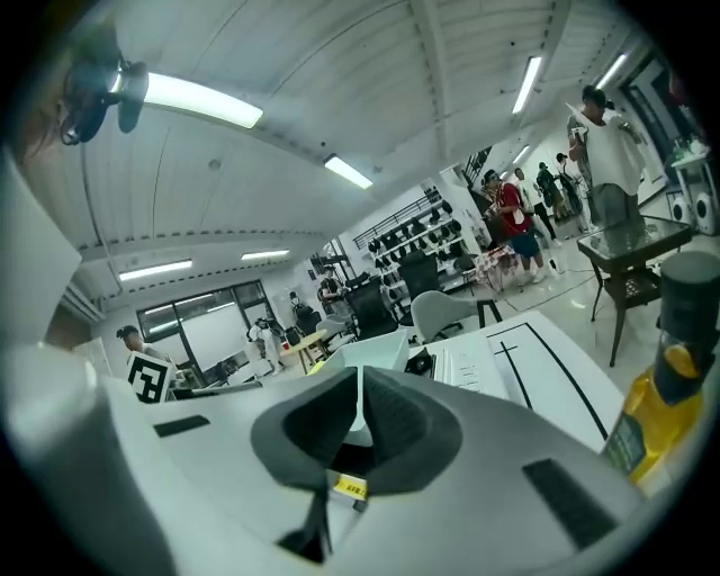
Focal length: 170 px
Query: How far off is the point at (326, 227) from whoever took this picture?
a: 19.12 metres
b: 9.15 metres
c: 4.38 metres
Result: c: 4.38 metres
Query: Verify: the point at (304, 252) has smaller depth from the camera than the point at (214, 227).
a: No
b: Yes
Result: a: No
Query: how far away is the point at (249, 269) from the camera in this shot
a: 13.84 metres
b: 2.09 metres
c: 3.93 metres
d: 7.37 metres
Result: c: 3.93 metres
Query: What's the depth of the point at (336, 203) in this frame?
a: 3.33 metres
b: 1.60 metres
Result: a: 3.33 metres
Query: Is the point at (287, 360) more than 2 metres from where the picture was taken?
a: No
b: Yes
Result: b: Yes
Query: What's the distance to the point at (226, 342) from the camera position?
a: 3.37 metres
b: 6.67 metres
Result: a: 3.37 metres
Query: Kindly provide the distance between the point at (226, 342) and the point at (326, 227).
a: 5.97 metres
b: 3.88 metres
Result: b: 3.88 metres
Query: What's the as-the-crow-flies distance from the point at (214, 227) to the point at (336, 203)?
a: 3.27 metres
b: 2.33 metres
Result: b: 2.33 metres
